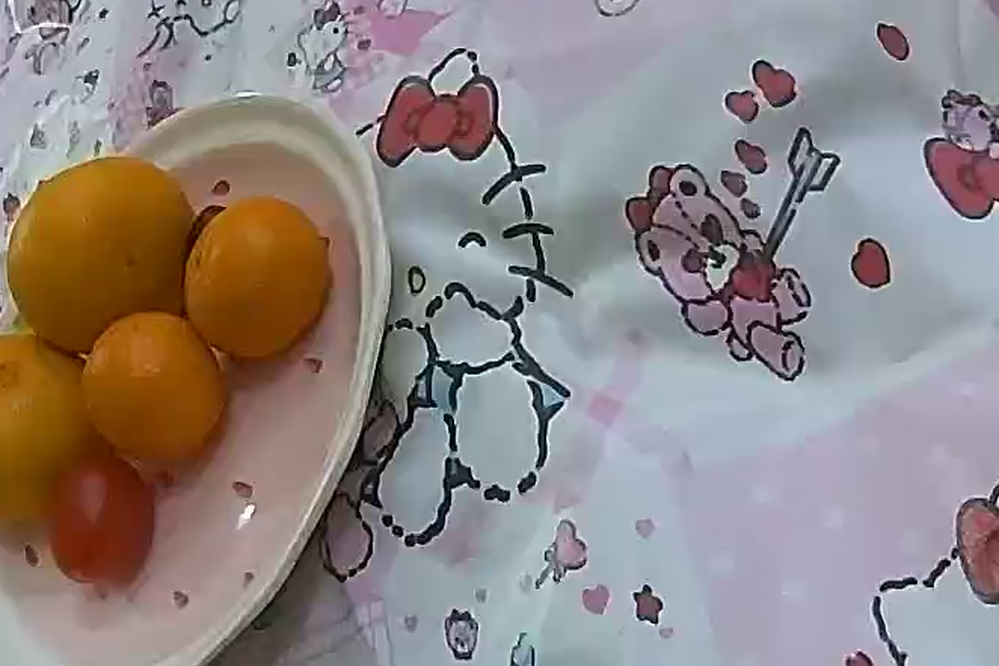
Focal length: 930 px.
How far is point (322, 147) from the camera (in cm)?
25.0
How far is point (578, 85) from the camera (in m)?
0.209
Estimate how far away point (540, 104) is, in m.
0.214
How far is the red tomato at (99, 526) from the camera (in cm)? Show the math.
True size ≈ 4.0 cm
Edge pixels: (72, 581), (130, 464)
Size in the image = √((130 - 72)² + (581 - 464)²) = 131 px
Distance = focal length · true size / size in the image = 930 · 4.0 / 131 = 28.4 cm
